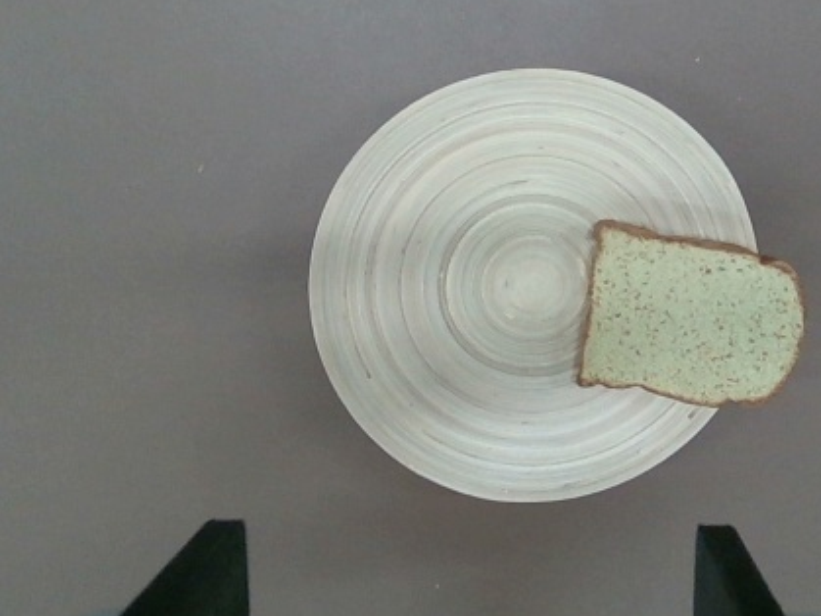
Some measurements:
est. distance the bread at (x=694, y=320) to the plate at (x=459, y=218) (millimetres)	171
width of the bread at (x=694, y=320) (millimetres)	141
